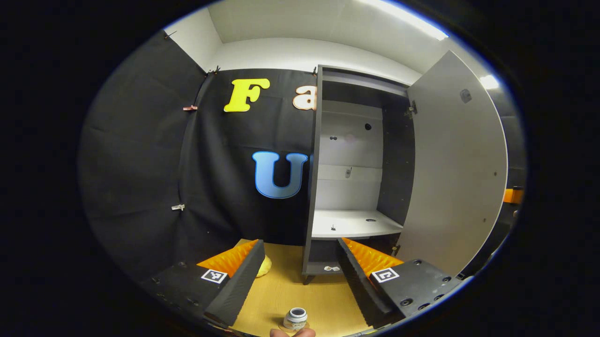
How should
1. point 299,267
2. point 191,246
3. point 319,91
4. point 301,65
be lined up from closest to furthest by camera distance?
point 319,91
point 299,267
point 191,246
point 301,65

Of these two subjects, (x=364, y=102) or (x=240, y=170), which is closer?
(x=364, y=102)

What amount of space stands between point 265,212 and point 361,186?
58.3 cm

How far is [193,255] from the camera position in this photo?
743 mm

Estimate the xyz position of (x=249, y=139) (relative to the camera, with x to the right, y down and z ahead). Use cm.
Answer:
(-29.3, -21.5, 85.7)

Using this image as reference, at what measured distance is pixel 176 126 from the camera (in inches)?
26.46

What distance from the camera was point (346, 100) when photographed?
65.1 centimetres

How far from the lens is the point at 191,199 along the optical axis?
80.0cm

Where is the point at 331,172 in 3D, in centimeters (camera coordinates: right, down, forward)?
(15.8, 1.1, 69.3)

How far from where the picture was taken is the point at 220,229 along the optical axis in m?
0.860

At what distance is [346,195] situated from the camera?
0.707 m

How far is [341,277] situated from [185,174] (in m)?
1.107

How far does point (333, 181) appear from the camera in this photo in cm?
70.2

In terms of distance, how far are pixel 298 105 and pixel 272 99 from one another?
0.176 meters

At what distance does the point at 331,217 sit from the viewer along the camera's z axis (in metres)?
0.591

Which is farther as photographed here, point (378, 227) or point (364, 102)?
point (364, 102)

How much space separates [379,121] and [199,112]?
3.694 ft
